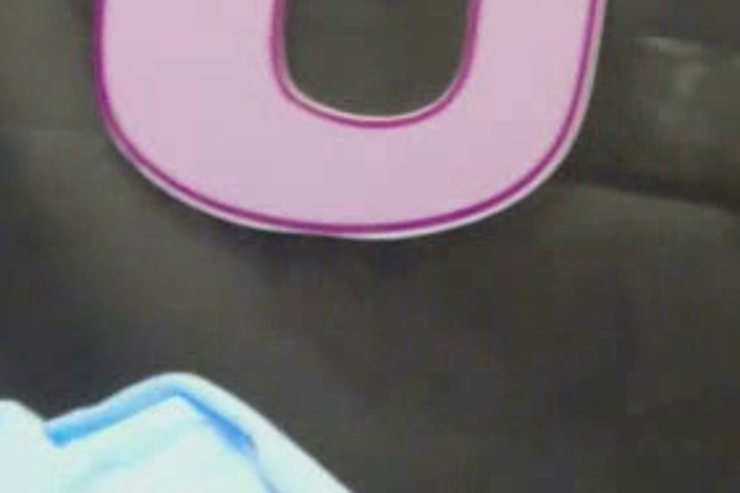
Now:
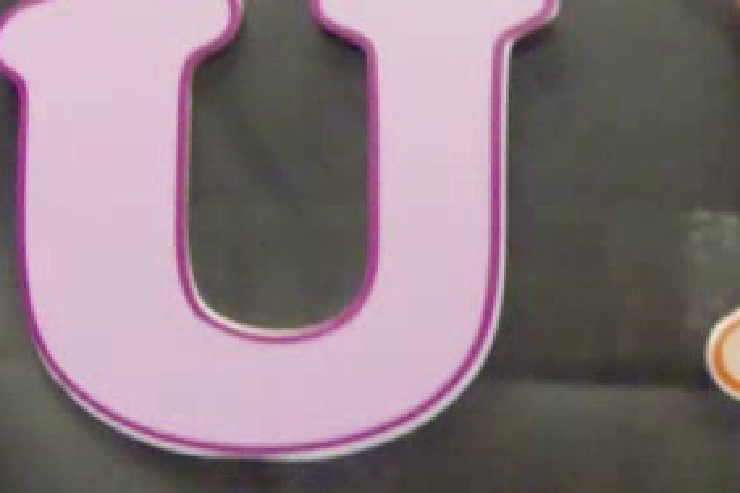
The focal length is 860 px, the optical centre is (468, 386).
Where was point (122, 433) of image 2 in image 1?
[186, 205]
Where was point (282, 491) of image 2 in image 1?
[345, 270]
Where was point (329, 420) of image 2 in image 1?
[403, 203]
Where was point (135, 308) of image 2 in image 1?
[217, 82]
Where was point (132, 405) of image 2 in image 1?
[201, 176]
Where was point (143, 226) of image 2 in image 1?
[235, 7]
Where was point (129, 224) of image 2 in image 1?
[221, 3]
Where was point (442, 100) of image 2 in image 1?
out of view
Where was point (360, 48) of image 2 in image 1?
out of view
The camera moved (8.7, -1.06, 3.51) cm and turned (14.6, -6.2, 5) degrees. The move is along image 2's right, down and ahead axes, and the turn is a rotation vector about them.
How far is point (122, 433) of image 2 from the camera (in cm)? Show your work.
Same point in image 1: (186, 205)
Lens distortion: too large to triangulate
Depth by eye: about 47.6 cm
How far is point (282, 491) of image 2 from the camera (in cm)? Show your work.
Same point in image 1: (345, 270)
Lens distortion: too large to triangulate
Depth by eye: about 47.9 cm
